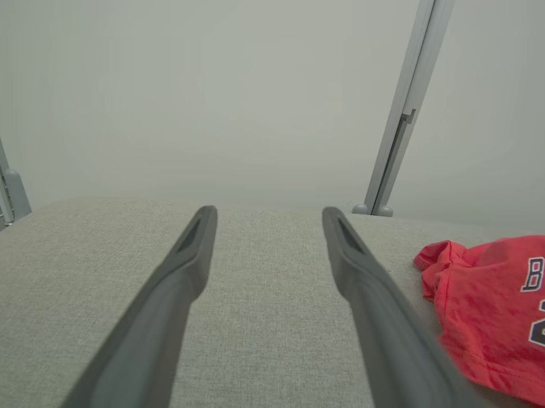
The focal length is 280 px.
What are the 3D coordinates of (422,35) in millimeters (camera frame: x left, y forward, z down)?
(-315, 560, -356)

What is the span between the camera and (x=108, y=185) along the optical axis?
29.98 inches

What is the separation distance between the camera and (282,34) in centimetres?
57.3

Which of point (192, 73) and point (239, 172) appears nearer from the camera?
point (192, 73)

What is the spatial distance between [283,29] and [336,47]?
0.390ft

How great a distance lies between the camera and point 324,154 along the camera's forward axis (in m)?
0.692

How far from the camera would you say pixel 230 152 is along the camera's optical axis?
0.700m

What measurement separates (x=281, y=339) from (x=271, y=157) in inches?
20.51

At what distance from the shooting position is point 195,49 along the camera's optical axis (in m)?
0.594

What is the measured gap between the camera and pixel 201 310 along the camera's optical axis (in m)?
0.256

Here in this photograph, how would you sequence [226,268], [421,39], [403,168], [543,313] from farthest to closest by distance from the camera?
[403,168] > [421,39] > [226,268] > [543,313]

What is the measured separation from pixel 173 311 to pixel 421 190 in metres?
0.782

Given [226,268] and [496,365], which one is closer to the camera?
[496,365]

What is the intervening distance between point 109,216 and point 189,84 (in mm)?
377

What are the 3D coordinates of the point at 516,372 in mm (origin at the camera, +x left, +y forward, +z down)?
(-166, 181, 115)

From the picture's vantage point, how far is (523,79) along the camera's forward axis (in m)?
0.580

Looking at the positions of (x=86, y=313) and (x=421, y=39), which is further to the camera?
(x=421, y=39)

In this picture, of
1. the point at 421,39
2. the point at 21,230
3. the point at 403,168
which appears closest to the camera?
the point at 21,230

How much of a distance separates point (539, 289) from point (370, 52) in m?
0.551

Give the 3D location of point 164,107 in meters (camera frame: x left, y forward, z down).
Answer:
(0.254, 0.656, -0.228)

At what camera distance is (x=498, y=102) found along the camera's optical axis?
60.7 cm

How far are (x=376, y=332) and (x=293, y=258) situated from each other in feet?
0.879

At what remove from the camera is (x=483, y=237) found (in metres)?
0.418
